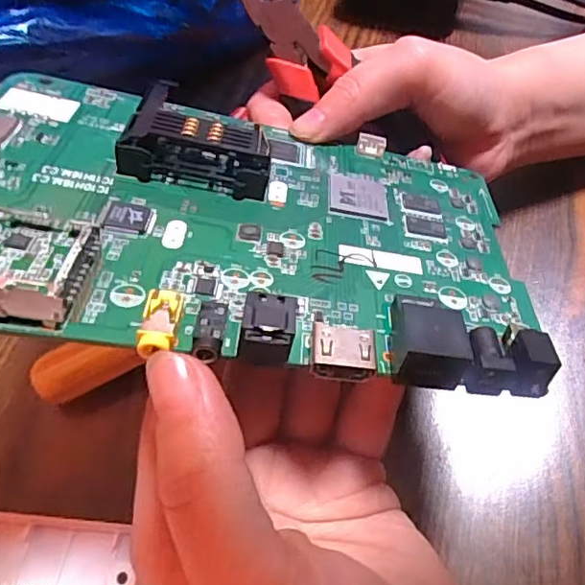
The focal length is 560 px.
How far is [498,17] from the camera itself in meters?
0.35

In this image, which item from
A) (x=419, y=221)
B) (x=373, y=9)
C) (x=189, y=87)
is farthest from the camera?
(x=373, y=9)

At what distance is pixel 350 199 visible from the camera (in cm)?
17.9

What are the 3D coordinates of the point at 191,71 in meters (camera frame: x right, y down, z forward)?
(-0.051, -0.122, 0.314)

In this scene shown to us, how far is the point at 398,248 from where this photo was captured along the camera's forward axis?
0.17 metres

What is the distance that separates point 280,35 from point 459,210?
9.2 centimetres

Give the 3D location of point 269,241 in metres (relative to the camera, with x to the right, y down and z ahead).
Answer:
(-0.004, -0.015, 0.159)

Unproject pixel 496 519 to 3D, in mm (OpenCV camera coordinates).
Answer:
(79, 85, 207)

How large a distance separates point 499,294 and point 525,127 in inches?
4.19

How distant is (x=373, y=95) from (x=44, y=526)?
17.5 centimetres

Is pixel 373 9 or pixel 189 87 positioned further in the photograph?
pixel 373 9

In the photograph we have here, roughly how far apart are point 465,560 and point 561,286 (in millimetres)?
129

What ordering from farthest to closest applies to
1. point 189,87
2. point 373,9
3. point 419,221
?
1. point 373,9
2. point 189,87
3. point 419,221

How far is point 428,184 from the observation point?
0.20 m

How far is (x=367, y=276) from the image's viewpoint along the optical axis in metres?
0.16

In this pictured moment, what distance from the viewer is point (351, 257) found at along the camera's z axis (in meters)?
0.16

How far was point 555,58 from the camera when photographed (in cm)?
23.5

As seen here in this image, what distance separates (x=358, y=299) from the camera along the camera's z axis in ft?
0.49

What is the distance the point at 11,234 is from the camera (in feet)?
0.45

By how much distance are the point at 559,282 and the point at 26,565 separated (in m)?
0.23

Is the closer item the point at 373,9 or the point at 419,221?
the point at 419,221

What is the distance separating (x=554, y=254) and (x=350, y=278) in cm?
15.5
